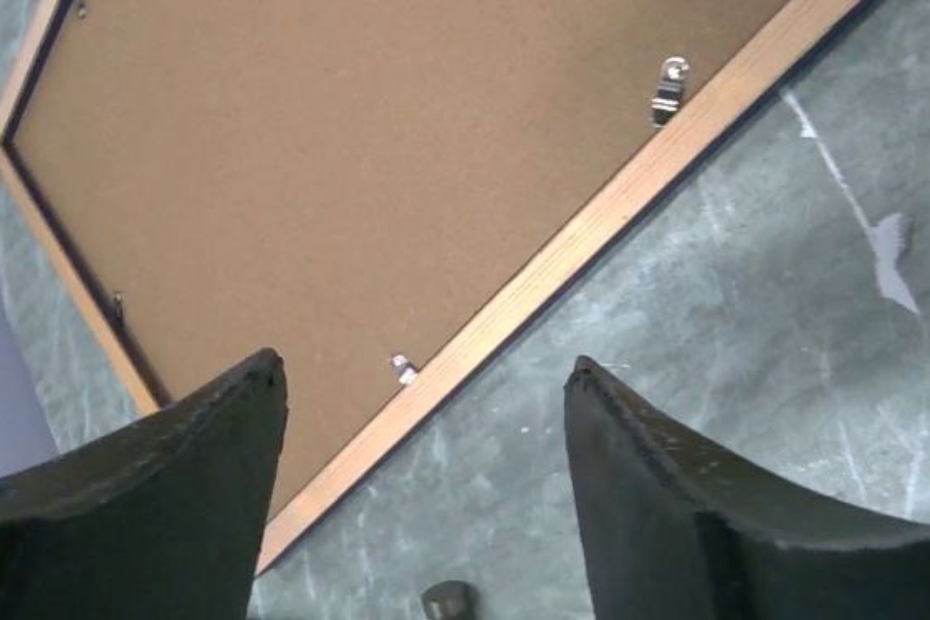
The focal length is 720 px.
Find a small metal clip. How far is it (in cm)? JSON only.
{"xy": [674, 70], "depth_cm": 25.1}
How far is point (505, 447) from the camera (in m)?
0.31
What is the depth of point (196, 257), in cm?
39.8
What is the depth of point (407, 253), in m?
0.32
